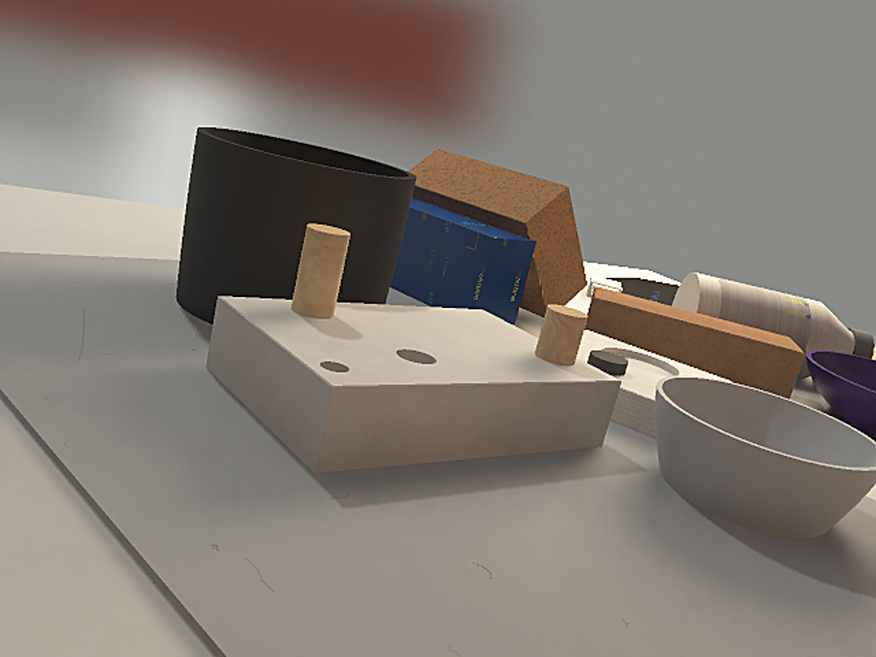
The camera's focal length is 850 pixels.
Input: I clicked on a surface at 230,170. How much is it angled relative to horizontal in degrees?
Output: 89
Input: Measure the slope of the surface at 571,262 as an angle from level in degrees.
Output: 90
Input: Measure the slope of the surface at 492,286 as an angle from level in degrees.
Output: 90
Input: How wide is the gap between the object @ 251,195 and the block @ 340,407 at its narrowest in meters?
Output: 0.024
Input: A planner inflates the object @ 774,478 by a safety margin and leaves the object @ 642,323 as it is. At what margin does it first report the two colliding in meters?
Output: 0.133
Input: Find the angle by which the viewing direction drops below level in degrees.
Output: 14
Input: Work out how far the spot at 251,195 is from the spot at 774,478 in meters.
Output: 0.245
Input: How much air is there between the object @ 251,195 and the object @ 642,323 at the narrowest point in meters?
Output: 0.136
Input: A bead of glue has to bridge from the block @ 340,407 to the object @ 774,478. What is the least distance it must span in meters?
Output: 0.014
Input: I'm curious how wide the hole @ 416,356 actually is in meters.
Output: 0.016
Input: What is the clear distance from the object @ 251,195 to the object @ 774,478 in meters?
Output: 0.144
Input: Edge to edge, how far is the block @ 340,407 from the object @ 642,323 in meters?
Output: 0.119
